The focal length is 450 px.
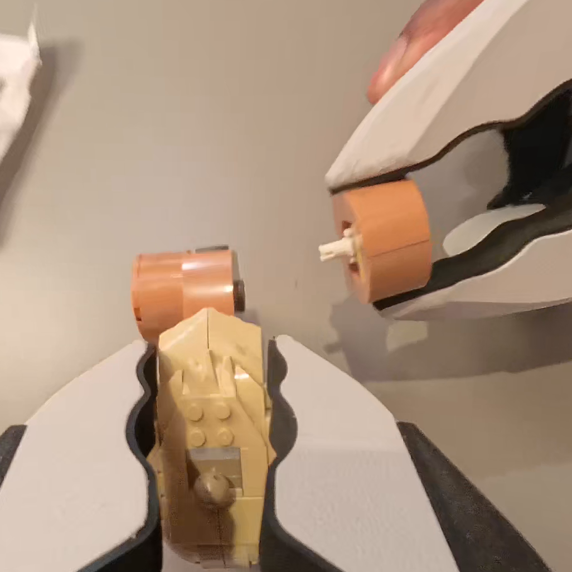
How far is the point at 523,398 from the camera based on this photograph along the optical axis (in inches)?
8.10

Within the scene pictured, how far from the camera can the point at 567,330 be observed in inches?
8.60

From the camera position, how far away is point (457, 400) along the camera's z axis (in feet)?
0.672

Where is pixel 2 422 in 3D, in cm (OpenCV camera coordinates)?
(-14.1, 6.8, 19.3)

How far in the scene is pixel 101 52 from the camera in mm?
280

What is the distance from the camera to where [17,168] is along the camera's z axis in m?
0.250

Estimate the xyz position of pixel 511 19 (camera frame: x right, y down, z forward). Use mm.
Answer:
(45, -53, 120)

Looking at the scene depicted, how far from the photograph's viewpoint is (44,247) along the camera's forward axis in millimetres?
231

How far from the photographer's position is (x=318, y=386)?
10.4cm

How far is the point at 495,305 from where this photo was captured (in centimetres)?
14.2

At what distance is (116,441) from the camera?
0.262 ft
